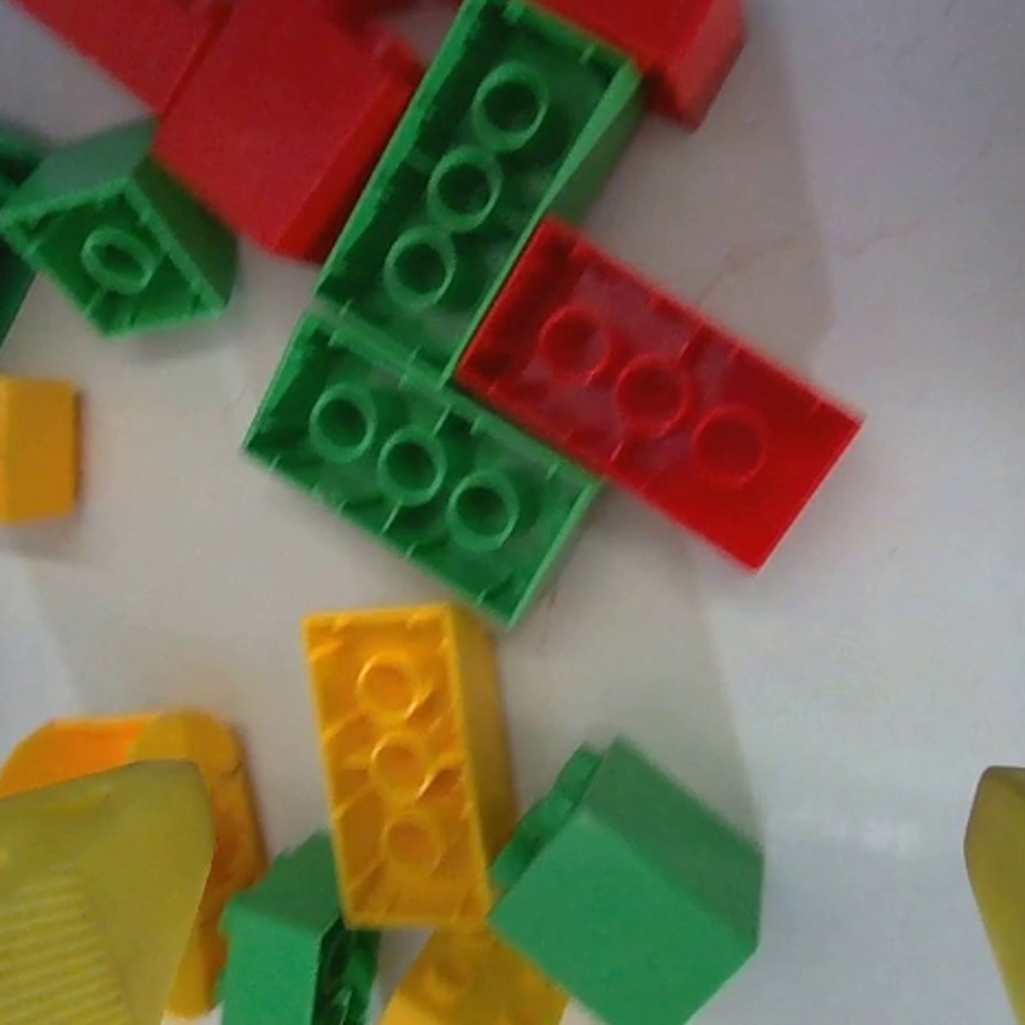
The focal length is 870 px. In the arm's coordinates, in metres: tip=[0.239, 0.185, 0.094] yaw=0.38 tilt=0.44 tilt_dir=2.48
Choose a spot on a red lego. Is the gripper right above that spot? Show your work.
Red lego: at (586, 355)
Spot straight below the gripper: (682, 629)
Gap right in the picture ≈ -0.016 m
Gap up in the picture ≈ 0.053 m
Picture right, in the arm's axes = (cos(yaw), sin(yaw)) = (cos(0.38), sin(0.38)) = (0.929, 0.371)
Picture up, in the arm's axes = (-sin(yaw), cos(yaw)) = (-0.371, 0.929)
Move = gap right × picture right + gap up × picture up = -0.016 × (0.929, 0.371) + 0.053 × (-0.371, 0.929) = (-0.035, 0.043) m
New position = tip + move = (0.239, 0.185) + (-0.035, 0.043) = (0.204, 0.228) m
Distance to move = √((-0.035)² + 0.043²) = 0.055 m
Lined up (within 0.02 m)? 0.055 ≥ 0.02, so no
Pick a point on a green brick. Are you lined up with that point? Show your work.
Green brick: at (630, 887)
Spot straight below the gripper: (682, 629)
Gap right in the picture ≈ -0.004 m
Gap up in the picture ≈ -0.038 m
Picture right, in the arm's axes = (cos(yaw), sin(yaw)) = (cos(0.38), sin(0.38)) = (0.929, 0.371)
Picture up, in the arm's axes = (-sin(yaw), cos(yaw)) = (-0.371, 0.929)
Move = gap right × picture right + gap up × picture up = -0.004 × (0.929, 0.371) + (-0.038) × (-0.371, 0.929) = (0.010, -0.037) m
New position = tip + move = (0.239, 0.185) + (0.010, -0.037) = (0.249, 0.148) m
Distance to move = √(0.010² + (-0.037)²) = 0.038 m
Lined up (within 0.02 m)? 0.038 ≥ 0.02, so no
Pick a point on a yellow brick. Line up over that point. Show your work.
Yellow brick: at (423, 814)
Spot straight below the gripper: (682, 629)
Gap right in the picture ≈ -0.049 m
Gap up in the picture ≈ -0.035 m
Picture right, in the arm's axes = (cos(yaw), sin(yaw)) = (cos(0.38), sin(0.38)) = (0.929, 0.371)
Picture up, in the arm's axes = (-sin(yaw), cos(yaw)) = (-0.371, 0.929)
Move = gap right × picture right + gap up × picture up = -0.049 × (0.929, 0.371) + (-0.035) × (-0.371, 0.929) = (-0.033, -0.051) m
New position = tip + move = (0.239, 0.185) + (-0.033, -0.051) = (0.206, 0.134) m
Distance to move = √((-0.033)² + (-0.051)²) = 0.061 m
Lined up before the move (within 0.02 m)? 0.061 ≥ 0.02, so no
